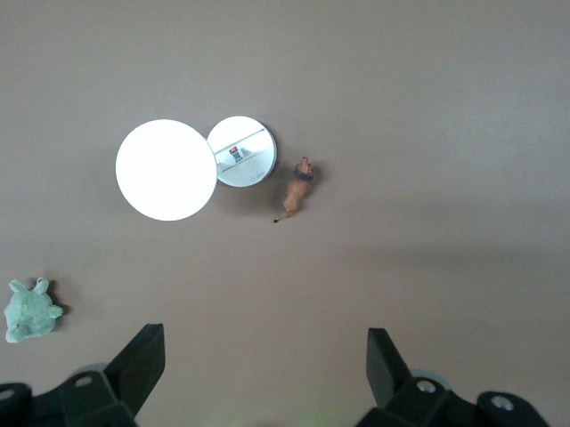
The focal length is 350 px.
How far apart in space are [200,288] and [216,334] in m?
0.098

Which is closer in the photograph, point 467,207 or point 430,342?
point 467,207

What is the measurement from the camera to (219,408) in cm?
70.0

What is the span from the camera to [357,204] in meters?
0.609

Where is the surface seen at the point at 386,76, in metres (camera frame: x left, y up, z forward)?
(-0.163, 0.235, 0.570)

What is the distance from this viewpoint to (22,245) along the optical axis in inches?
26.60

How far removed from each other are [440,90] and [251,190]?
1.183ft

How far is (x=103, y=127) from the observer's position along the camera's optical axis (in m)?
0.623

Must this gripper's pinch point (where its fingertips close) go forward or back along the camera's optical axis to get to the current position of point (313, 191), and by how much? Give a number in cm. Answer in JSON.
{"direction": "forward", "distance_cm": 44.8}

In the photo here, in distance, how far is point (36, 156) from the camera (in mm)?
642

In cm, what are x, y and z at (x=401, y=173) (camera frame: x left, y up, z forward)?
(-19.5, 7.6, 59.4)

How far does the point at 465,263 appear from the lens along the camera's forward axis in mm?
610

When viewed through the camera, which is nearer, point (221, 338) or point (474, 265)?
point (474, 265)

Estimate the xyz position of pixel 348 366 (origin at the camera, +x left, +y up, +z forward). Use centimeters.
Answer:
(-11.7, -28.8, 66.0)

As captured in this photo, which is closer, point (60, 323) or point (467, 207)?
point (467, 207)

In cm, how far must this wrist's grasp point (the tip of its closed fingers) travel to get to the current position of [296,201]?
41.6

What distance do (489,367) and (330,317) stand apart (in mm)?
309

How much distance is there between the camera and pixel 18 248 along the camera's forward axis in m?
0.678

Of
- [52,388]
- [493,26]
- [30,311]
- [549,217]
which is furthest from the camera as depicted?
[52,388]

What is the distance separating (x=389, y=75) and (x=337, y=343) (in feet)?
1.606

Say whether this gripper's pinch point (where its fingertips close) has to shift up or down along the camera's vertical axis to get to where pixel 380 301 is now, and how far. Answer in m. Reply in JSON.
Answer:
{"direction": "down", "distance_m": 0.092}

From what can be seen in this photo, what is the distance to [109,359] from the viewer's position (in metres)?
0.706

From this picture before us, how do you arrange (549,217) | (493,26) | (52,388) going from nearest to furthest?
(493,26), (549,217), (52,388)

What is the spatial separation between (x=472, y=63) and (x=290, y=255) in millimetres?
442

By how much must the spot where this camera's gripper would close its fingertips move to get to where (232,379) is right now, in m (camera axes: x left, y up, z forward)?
(0.099, -0.262, 0.522)

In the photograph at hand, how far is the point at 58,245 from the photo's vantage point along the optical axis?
0.670 m

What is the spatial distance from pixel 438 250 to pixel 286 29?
18.12 inches
